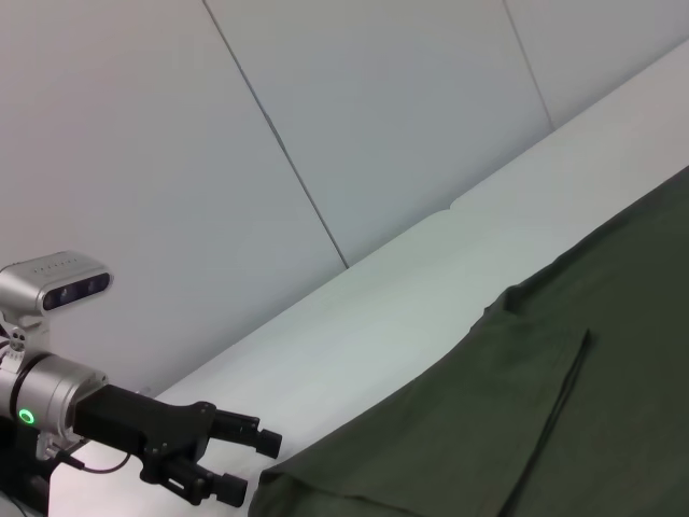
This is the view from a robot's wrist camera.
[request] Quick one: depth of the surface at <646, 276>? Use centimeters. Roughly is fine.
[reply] about 51 cm
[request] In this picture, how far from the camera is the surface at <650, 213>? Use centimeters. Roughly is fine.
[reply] about 60 cm
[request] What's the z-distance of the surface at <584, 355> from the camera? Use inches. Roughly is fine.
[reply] about 18 in
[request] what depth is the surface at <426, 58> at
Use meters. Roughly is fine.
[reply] about 0.90 m
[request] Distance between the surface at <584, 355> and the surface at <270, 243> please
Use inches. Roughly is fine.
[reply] about 19 in
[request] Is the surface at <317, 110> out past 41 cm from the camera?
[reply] yes
